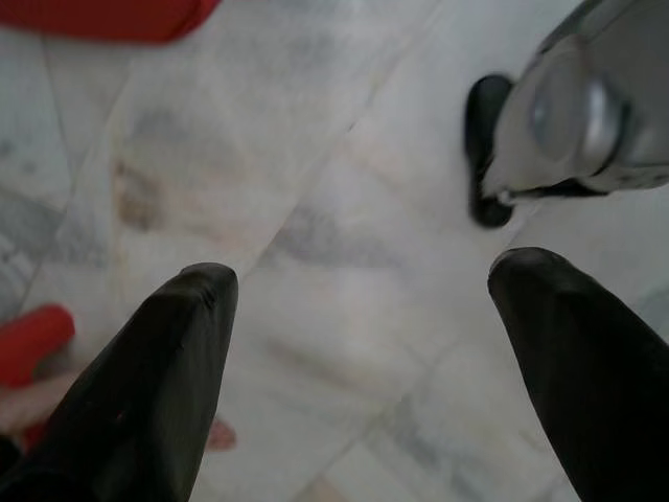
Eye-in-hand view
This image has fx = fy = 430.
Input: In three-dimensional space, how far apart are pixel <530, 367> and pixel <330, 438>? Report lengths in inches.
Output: Just about 27.2 inches.
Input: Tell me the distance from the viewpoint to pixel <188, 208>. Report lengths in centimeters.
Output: Somewhere near 64.7 centimeters.
